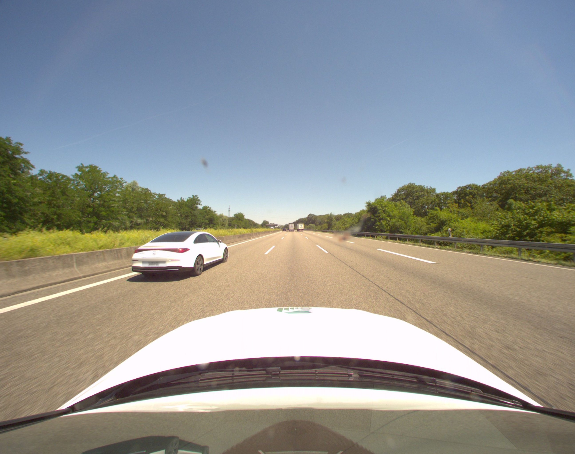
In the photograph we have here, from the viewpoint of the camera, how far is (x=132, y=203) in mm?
48754

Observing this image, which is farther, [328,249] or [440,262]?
[328,249]

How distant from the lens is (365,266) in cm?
835

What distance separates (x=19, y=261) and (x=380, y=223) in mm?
32937

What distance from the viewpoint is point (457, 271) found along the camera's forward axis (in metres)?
7.19

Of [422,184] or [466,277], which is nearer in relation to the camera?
[466,277]

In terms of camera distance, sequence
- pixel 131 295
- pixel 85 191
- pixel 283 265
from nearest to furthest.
pixel 131 295
pixel 283 265
pixel 85 191

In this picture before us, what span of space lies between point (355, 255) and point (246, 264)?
5.66m

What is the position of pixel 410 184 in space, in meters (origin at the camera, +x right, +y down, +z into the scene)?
(41.73, -14.44, 75.77)

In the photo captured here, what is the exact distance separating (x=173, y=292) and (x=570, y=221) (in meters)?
19.3

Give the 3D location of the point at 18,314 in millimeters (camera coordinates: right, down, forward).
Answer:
(-5003, 1603, 3936)

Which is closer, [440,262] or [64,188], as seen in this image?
[440,262]

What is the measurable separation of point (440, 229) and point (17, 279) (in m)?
25.0

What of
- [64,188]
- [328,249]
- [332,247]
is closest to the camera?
[328,249]

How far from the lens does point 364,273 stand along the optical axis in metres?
7.03

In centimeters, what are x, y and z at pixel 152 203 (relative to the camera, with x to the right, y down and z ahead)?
(-3145, -493, 4876)

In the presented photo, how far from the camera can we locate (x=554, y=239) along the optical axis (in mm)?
10475

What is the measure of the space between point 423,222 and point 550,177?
34.2 m

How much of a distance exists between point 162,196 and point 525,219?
60.0 metres

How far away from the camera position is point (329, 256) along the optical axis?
36.9ft

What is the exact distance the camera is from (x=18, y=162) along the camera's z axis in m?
23.4

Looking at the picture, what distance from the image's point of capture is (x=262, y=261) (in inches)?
392

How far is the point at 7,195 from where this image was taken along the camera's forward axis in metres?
22.4
